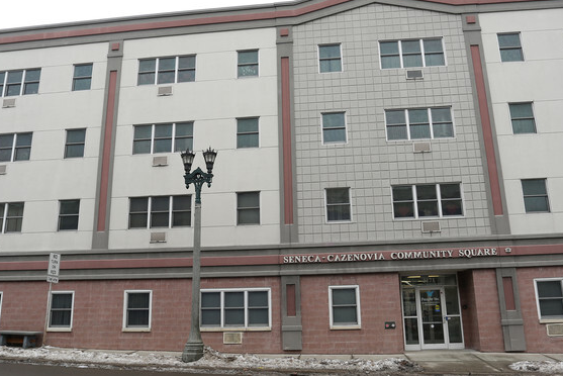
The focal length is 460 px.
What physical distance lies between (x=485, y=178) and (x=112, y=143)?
1514cm

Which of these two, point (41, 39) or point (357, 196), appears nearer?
point (357, 196)

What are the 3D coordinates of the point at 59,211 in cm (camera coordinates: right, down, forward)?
(-924, 99, 1930)

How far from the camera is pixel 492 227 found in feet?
55.0

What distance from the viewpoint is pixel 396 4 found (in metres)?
19.5

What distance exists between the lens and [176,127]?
64.1ft

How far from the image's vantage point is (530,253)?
16337 millimetres

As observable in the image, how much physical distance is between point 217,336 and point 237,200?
519 centimetres

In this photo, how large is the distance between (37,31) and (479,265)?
21571mm

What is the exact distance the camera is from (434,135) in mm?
18072

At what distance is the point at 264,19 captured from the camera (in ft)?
66.1

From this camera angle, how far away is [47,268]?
1855 centimetres

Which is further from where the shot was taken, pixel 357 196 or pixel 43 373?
pixel 357 196

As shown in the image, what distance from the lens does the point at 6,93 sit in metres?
21.3

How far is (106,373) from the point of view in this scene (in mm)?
12340

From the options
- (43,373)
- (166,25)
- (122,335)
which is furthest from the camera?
(166,25)

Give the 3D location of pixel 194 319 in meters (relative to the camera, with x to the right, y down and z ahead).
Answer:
(-2.71, 4.11, 14.39)

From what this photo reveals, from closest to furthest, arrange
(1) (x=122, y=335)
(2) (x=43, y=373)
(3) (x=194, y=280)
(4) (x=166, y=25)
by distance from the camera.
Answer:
1. (2) (x=43, y=373)
2. (3) (x=194, y=280)
3. (1) (x=122, y=335)
4. (4) (x=166, y=25)

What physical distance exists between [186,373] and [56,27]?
1717cm

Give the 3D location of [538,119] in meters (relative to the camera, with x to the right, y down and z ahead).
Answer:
(9.98, -2.65, 17.67)

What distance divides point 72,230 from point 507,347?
17046 mm

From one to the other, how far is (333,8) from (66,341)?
56.8 ft

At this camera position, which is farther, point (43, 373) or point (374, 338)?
point (374, 338)
